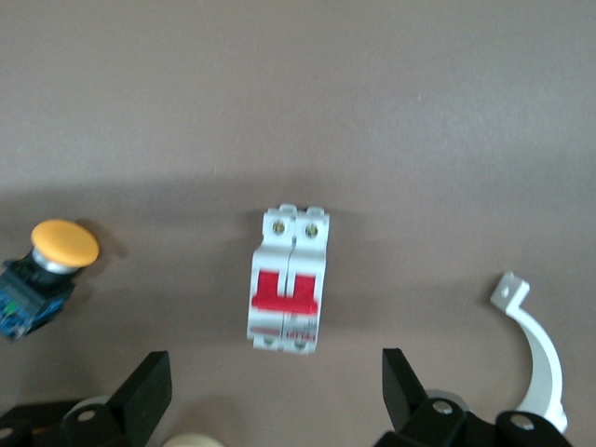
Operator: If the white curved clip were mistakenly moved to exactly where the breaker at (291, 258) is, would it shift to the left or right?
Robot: left
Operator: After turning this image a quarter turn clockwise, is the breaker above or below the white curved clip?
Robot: above
